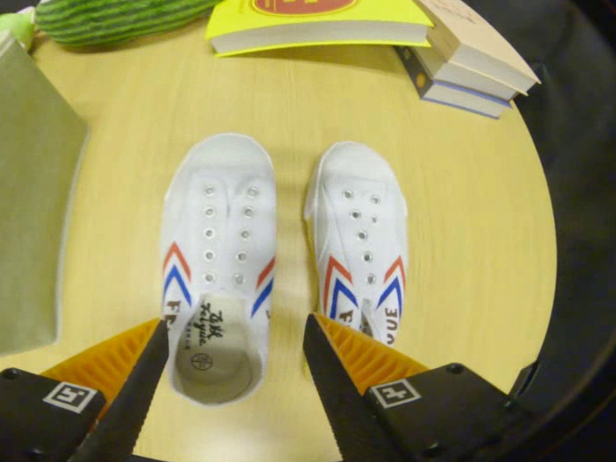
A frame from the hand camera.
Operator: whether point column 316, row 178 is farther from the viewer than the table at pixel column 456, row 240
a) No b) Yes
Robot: a
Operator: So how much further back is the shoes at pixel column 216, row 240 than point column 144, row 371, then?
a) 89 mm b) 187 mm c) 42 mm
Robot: a
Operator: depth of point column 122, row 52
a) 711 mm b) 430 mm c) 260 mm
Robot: c
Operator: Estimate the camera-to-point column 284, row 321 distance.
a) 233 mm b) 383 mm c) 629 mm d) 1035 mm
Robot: a
